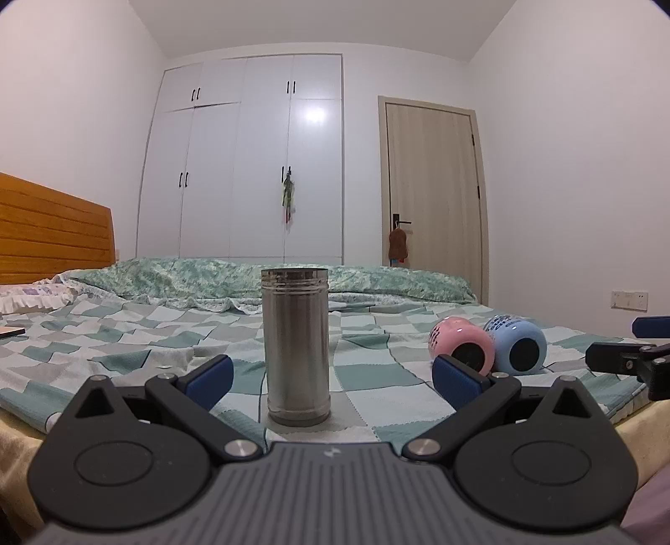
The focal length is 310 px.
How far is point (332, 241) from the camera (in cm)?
232.3
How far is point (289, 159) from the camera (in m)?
2.299
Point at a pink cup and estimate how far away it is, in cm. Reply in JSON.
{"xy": [461, 344], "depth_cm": 35.4}
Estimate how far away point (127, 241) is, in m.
2.104
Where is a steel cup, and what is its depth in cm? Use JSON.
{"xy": [296, 346], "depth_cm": 26.8}
